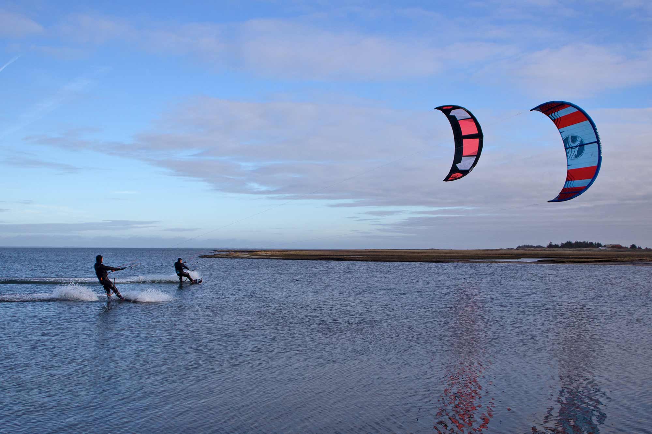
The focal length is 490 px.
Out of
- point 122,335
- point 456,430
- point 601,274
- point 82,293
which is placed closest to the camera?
point 456,430

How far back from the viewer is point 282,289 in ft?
79.8

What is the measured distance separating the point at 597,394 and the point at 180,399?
596 cm

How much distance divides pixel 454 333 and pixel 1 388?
927 centimetres

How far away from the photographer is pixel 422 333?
1206cm

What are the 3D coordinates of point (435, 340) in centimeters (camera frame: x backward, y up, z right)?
(-1118, -283, 251)

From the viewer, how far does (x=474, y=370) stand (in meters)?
8.41

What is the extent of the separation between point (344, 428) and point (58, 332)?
922 centimetres

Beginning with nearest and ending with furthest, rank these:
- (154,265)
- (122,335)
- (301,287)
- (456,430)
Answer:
(456,430)
(122,335)
(301,287)
(154,265)

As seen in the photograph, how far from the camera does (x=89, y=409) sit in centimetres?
630

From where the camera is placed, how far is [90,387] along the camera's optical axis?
723 cm

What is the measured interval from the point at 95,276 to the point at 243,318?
2470 centimetres

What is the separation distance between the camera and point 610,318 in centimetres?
1488

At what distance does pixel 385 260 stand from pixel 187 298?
144 feet

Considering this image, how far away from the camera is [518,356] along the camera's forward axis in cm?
955

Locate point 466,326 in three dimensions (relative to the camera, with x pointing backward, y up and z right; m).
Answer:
(-13.08, -2.94, 3.78)

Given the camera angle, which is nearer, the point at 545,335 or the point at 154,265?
the point at 545,335

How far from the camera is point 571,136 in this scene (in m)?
15.5

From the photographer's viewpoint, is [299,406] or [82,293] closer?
[299,406]

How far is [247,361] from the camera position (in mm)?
8906

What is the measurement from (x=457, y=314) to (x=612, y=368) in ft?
22.3

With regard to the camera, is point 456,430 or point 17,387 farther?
point 17,387

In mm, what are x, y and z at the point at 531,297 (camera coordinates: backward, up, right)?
(-20547, -3417, 8687)
